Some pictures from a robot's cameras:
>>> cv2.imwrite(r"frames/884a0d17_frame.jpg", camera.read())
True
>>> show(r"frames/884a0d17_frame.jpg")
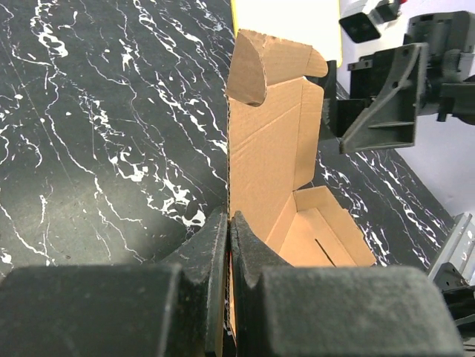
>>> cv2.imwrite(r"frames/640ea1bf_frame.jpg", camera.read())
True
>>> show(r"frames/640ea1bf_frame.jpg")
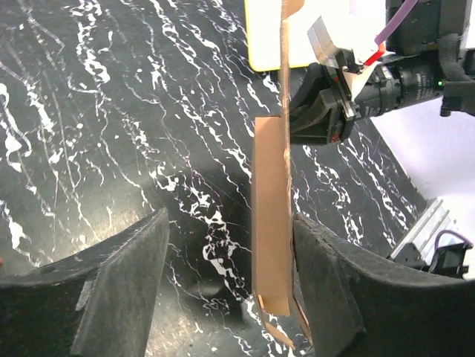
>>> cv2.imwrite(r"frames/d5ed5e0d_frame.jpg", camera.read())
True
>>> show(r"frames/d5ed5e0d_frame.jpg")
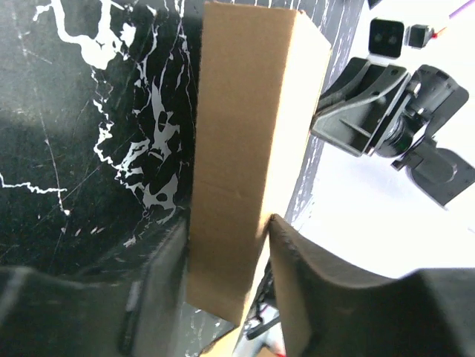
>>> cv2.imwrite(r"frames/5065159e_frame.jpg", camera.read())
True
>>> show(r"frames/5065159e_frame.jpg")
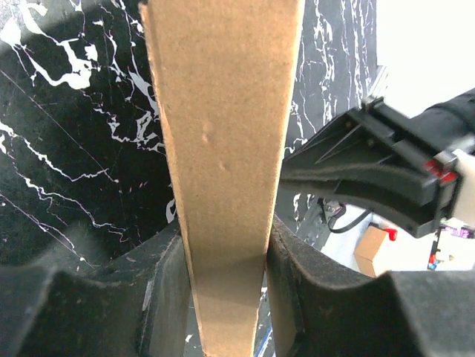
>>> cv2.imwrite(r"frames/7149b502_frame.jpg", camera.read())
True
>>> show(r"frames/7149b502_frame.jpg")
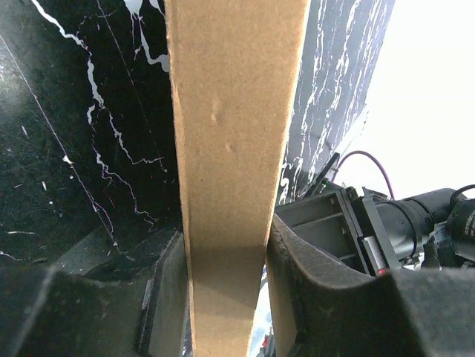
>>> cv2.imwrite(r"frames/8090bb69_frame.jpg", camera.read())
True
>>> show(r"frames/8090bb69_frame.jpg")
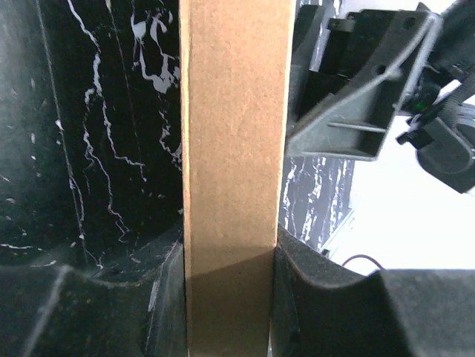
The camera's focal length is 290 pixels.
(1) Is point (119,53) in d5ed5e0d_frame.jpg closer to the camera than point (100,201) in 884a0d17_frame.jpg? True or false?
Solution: True
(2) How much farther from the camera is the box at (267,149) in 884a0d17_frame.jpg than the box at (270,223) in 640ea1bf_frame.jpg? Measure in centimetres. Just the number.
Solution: 4.6
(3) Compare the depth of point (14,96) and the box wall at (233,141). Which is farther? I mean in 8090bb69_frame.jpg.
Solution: point (14,96)
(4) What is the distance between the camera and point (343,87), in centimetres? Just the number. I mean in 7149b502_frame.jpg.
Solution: 43.2
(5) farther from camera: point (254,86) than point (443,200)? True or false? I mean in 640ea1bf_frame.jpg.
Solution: False
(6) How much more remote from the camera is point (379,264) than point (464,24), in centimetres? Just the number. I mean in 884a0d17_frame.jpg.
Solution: 9.6
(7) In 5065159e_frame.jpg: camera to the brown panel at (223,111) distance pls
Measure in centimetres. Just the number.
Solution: 7.2
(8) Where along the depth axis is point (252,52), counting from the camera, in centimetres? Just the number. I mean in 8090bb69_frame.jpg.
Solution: 8.4
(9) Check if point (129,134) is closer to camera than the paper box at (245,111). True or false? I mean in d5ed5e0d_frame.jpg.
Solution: False
